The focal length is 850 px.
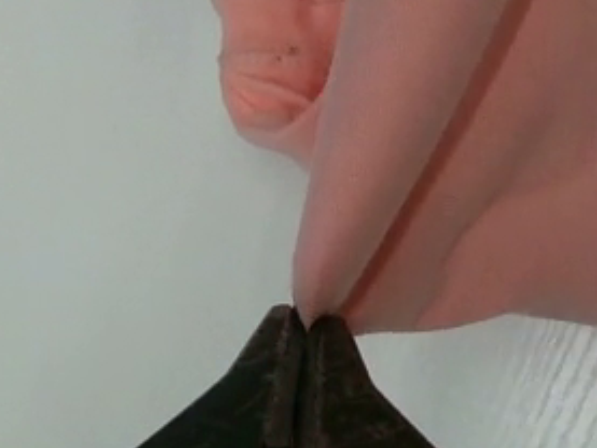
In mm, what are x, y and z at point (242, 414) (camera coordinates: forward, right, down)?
(95, -6, 21)

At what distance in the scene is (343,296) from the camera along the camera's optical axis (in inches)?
6.08

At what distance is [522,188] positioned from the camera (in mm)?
213

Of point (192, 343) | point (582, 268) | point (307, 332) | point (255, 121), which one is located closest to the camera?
point (307, 332)

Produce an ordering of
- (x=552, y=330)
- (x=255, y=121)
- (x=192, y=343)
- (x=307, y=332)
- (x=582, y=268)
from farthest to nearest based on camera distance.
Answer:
1. (x=192, y=343)
2. (x=255, y=121)
3. (x=552, y=330)
4. (x=582, y=268)
5. (x=307, y=332)

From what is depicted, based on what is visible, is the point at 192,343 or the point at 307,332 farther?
the point at 192,343

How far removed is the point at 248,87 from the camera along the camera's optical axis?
0.271m

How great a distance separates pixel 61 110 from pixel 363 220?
202mm

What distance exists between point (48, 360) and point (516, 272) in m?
0.210

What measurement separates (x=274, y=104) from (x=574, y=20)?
0.099m

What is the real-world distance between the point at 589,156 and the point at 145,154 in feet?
0.533

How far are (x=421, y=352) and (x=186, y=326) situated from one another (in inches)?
3.58

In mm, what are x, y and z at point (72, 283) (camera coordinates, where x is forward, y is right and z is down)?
(336, -88, 23)

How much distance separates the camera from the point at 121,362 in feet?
1.085

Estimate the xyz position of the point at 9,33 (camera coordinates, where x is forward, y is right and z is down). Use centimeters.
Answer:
(33.2, -11.1, -7.4)

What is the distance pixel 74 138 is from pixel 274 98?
0.315 ft

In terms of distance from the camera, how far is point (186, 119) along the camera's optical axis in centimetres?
30.1

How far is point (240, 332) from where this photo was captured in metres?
0.304

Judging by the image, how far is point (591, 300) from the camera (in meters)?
0.225

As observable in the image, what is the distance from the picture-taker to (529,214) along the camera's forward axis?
21.5 cm

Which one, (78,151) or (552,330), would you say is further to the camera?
(78,151)

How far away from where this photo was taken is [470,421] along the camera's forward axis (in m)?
0.269

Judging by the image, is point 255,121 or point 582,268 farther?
point 255,121
